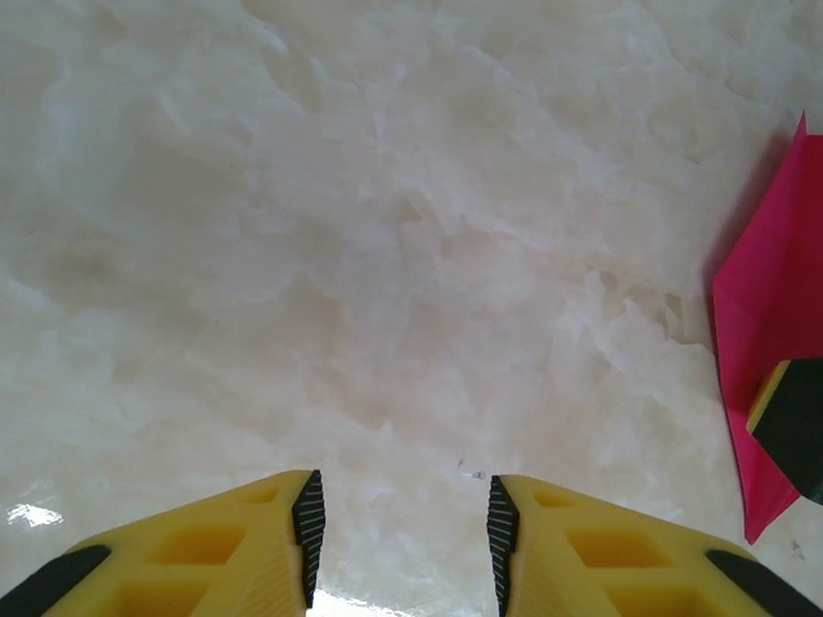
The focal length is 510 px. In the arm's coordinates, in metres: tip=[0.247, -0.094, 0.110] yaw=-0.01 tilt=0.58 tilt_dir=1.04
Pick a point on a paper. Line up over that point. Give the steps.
Paper: pixel (772, 309)
Going straight down, the gripper lands at: (323, 413)
Offset right in the image ≈ 0.219 m
Offset up in the image ≈ 0.043 m
Image right, in the arm's axes = (cos(yaw), sin(yaw)) = (cos(-0.01), sin(-0.01)) = (1.000, -0.010)
Image up, in the arm's axes = (-sin(yaw), cos(yaw)) = (0.010, 1.000)
Move = offset right × image right + offset up × image up = 0.219 × (1.000, -0.010) + 0.043 × (0.010, 1.000) = (0.219, 0.041) m
Target = tip + move = (0.247, -0.094) + (0.219, 0.041) = (0.466, -0.053) m
Length of the move = √(0.219² + 0.041²) = 0.223 m
Lined up to begin with (within 0.02 m)? 0.223 ≥ 0.02, so no
